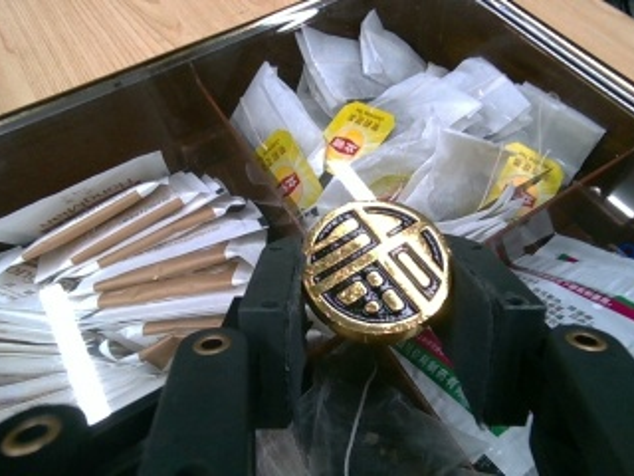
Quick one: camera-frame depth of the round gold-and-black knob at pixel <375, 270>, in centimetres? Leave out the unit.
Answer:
9
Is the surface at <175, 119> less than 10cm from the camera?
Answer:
No.
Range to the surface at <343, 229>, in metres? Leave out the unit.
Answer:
0.10
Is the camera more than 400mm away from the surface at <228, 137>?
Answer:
No.
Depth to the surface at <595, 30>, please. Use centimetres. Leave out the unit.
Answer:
26
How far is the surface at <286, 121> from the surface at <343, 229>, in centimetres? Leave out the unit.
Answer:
8
